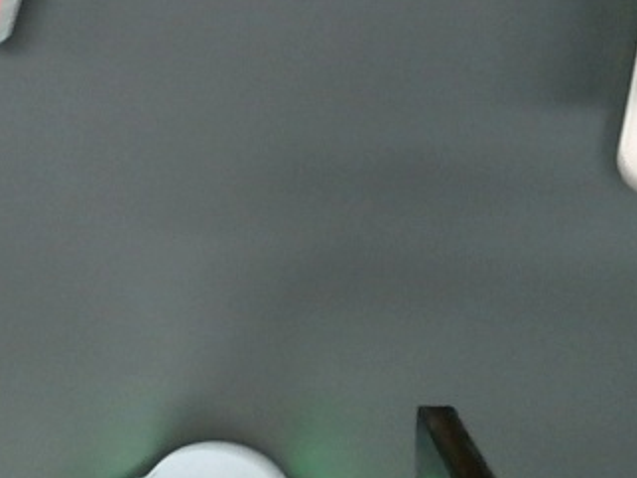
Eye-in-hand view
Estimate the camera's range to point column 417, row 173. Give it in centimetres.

59.7

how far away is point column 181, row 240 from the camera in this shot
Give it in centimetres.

61.8

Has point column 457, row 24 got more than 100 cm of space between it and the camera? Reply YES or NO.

NO

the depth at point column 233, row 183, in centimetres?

59.8

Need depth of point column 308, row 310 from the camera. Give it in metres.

0.645

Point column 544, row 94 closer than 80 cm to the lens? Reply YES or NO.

YES

